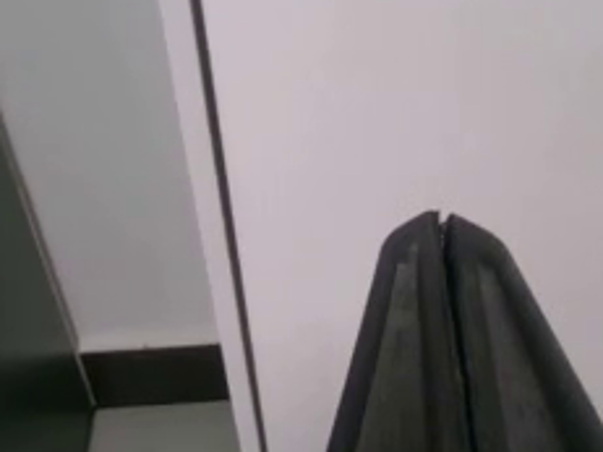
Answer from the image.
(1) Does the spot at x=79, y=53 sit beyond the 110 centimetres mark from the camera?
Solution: no
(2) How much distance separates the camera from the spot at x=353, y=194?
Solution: 31.9 centimetres
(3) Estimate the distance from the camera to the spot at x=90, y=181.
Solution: 66.4 centimetres
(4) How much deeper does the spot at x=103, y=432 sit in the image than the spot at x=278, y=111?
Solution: 48.7 centimetres
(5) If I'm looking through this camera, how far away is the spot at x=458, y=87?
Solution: 29.0 centimetres
